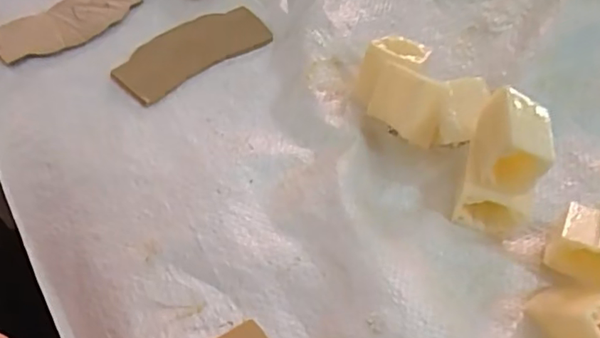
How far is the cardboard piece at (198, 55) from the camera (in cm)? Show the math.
Opposite edges: (122, 87), (257, 17)
Physical size ~ 10.6 cm
Apparent size = sqrt((257 - 122)**2 + (87 - 17)**2) = 152 px
Focal length ~ 540 px
Depth = focal length * physical size / apparent size = 540 * 10.6 / 152 = 37.7 cm
